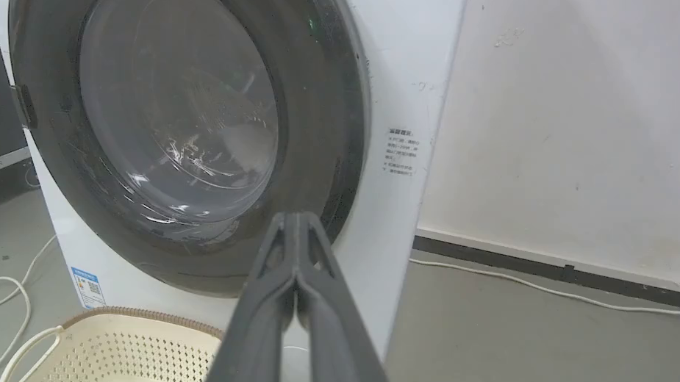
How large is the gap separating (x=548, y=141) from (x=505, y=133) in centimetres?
8.7

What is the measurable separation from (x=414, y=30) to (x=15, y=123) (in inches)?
50.55

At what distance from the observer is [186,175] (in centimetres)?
51.0

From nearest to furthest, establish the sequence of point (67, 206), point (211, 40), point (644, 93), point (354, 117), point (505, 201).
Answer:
point (354, 117) → point (211, 40) → point (67, 206) → point (644, 93) → point (505, 201)

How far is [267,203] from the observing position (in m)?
0.406

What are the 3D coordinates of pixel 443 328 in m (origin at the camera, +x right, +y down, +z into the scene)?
(0.219, 0.295, 0.792)

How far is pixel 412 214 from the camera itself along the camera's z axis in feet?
1.282

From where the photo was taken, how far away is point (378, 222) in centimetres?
40.5

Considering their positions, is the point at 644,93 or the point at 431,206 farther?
the point at 431,206

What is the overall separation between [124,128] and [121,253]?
189 mm

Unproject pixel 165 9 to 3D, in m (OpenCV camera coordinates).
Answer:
(-0.200, -0.209, 0.392)

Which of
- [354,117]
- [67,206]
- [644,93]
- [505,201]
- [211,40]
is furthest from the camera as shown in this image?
[505,201]

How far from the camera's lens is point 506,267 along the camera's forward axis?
974mm

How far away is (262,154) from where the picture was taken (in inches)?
18.14

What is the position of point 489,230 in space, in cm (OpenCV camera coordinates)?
(37.1, 10.0, 95.2)

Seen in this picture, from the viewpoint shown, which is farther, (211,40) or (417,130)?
(211,40)

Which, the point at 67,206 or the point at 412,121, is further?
the point at 67,206

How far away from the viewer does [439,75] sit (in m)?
0.331

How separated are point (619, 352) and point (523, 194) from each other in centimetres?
37.1

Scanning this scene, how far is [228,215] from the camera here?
0.471m

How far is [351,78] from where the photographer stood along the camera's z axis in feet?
1.011

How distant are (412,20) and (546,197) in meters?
0.714

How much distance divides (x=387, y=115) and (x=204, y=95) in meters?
0.242
